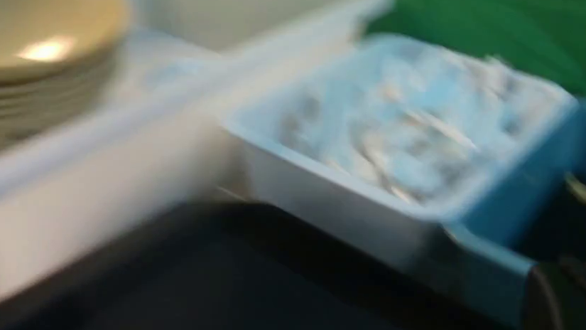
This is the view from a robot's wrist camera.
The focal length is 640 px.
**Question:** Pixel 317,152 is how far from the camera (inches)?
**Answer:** It's roughly 22.0 inches from the lens.

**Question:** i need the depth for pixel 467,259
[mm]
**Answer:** Around 448 millimetres.

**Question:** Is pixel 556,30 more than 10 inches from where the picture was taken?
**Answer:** yes

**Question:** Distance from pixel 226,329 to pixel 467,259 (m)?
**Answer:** approx 0.179 metres

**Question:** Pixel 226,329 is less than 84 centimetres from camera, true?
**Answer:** yes

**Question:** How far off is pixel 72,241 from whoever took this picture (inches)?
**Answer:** The camera is 18.8 inches from pixel 72,241.

